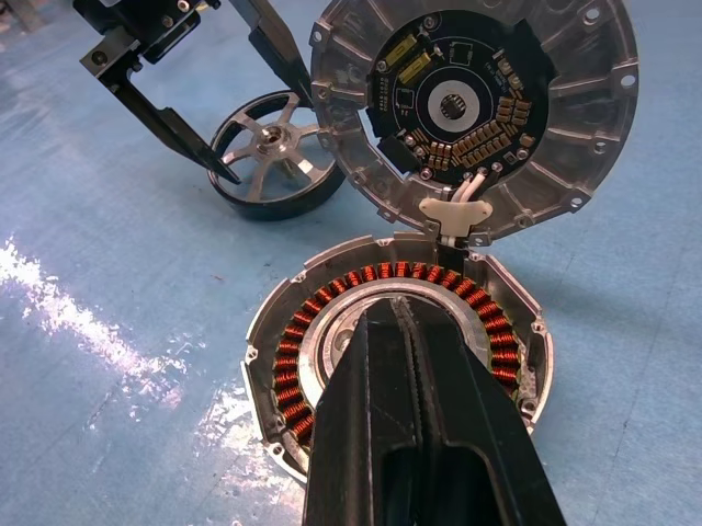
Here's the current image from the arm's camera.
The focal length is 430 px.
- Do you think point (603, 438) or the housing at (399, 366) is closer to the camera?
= housing at (399, 366)
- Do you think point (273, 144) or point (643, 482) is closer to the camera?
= point (643, 482)
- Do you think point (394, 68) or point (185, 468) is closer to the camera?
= point (394, 68)
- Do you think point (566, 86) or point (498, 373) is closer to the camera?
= point (566, 86)
